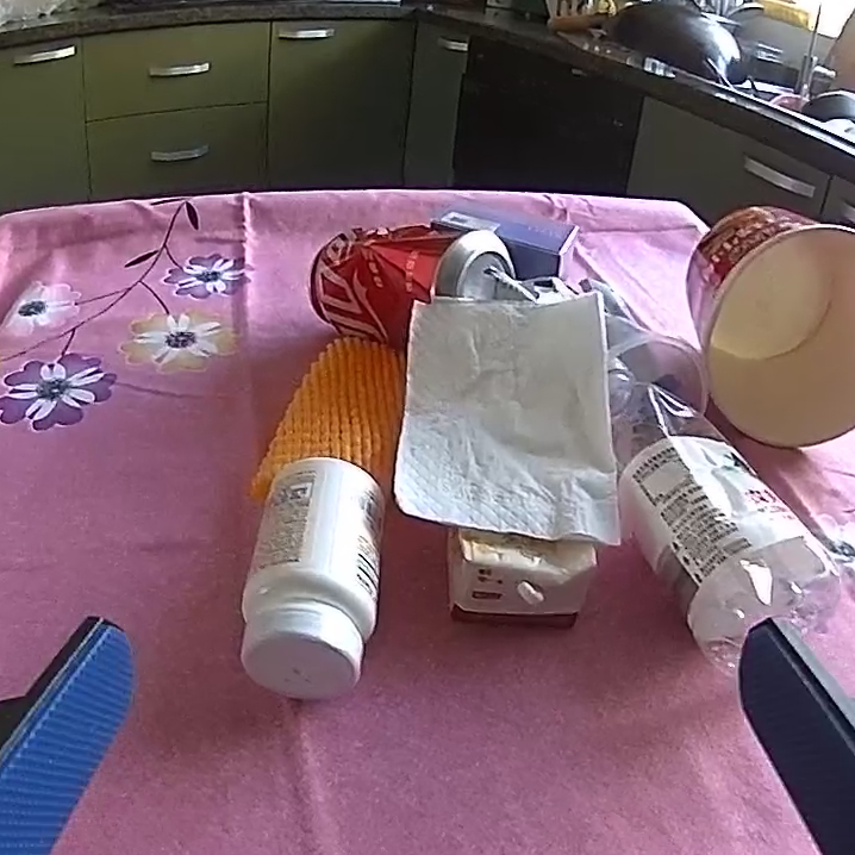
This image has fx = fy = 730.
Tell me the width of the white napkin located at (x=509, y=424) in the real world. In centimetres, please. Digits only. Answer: 8.8
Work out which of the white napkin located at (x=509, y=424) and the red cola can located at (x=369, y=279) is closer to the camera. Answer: white napkin
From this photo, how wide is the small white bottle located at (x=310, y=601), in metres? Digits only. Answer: 0.044
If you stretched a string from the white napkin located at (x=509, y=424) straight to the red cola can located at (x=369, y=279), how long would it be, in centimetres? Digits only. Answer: 12.9
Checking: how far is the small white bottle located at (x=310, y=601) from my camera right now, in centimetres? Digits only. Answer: 23.1
